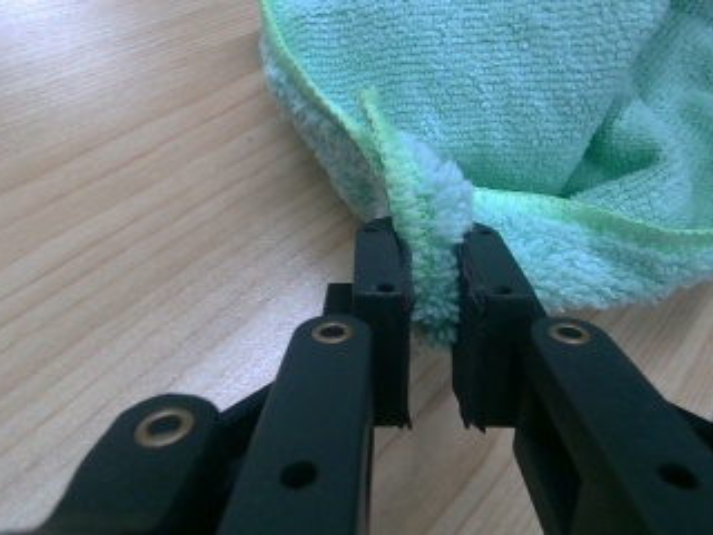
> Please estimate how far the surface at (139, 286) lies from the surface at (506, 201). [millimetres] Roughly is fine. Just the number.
97
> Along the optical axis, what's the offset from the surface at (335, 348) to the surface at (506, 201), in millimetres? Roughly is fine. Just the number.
46
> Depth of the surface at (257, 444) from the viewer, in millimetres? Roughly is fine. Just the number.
55
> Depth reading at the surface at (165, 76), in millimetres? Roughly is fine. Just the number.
171
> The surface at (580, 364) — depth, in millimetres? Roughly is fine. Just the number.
64
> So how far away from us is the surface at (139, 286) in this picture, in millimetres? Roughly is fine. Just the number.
130
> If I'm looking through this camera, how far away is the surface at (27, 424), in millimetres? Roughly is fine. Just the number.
111
